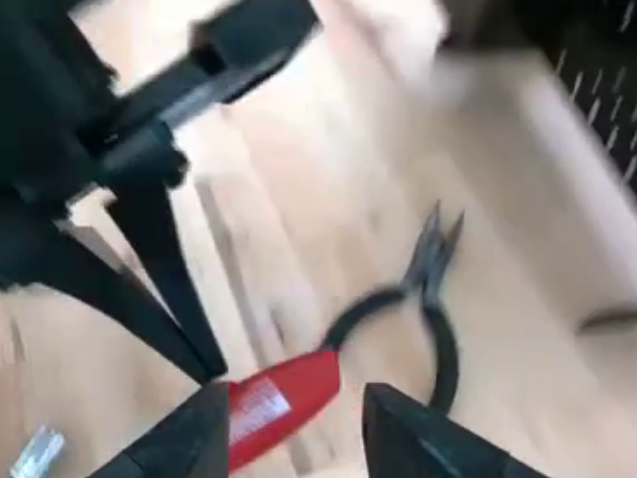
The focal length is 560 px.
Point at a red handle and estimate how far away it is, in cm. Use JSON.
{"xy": [279, 399], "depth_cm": 18.0}
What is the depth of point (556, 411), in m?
0.293
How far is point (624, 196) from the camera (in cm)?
37.6
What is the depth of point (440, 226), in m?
0.352
